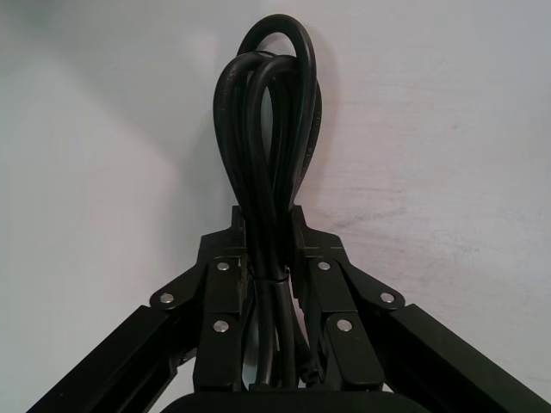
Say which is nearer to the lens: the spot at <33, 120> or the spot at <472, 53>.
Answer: The spot at <472, 53>.
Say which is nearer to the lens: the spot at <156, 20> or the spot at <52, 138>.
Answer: The spot at <156, 20>.
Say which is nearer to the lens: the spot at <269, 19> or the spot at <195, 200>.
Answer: The spot at <269, 19>.
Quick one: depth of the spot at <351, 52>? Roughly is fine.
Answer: 6in or so.
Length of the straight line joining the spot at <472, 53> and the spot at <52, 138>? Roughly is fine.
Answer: About 8in, straight-line.
